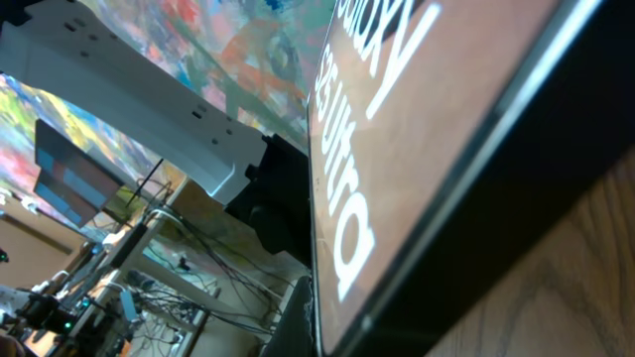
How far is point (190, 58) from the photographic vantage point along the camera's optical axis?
0.98 m

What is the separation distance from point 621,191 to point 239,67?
0.90 metres

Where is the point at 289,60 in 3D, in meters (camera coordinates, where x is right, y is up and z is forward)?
(-0.069, 0.317, 0.878)

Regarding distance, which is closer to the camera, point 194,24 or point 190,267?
point 194,24

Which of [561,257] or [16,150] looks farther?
[16,150]

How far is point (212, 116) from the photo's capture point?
278 mm

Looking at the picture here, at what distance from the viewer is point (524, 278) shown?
0.784ft

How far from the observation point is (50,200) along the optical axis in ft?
6.02

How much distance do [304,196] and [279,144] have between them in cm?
5.5

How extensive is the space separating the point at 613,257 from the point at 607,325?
46 mm

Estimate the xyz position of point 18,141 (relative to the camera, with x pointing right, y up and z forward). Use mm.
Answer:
(-1722, 208, 1853)

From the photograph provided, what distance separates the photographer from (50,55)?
21.6cm

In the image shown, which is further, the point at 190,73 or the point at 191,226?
the point at 191,226

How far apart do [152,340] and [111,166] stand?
65.02 inches

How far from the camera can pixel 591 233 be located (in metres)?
0.23

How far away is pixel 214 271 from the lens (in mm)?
2291

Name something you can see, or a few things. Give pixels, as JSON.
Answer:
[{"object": "phone", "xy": [427, 149]}]

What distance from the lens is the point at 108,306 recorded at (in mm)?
1127
